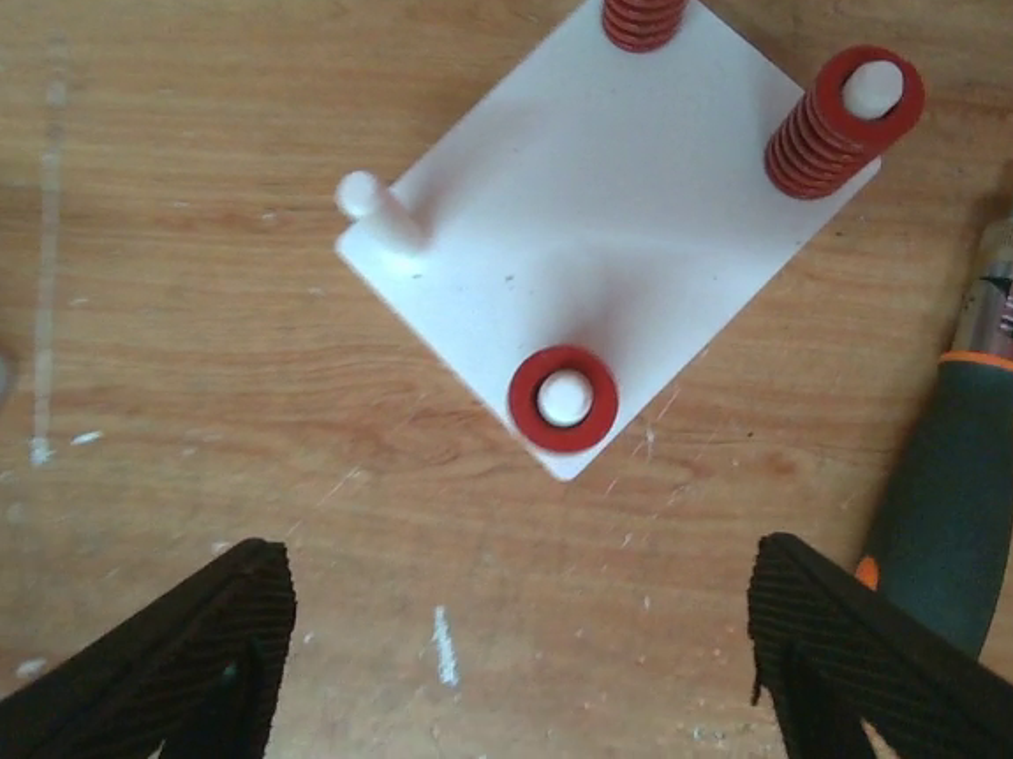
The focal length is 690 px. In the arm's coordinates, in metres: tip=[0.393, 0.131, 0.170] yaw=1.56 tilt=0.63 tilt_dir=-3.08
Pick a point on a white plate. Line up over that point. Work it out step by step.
White plate: at (575, 215)
Going straight down, the gripper lands at: (551, 492)
Offset right in the image ≈ 0.011 m
Offset up in the image ≈ 0.098 m
Image right, in the arm's axes = (cos(yaw), sin(yaw)) = (cos(1.56), sin(1.56)) = (0.011, 1.000)
Image up, in the arm's axes = (-sin(yaw), cos(yaw)) = (-1.000, 0.011)
Move = offset right × image right + offset up × image up = 0.011 × (0.011, 1.000) + 0.098 × (-1.000, 0.011) = (-0.098, 0.012) m
Goal = tip + move = (0.393, 0.131) + (-0.098, 0.012) = (0.295, 0.143) m
Distance to move = √((-0.098)² + 0.012²) = 0.099 m
Lined up to begin with (within 0.02 m)? 0.099 ≥ 0.02, so no
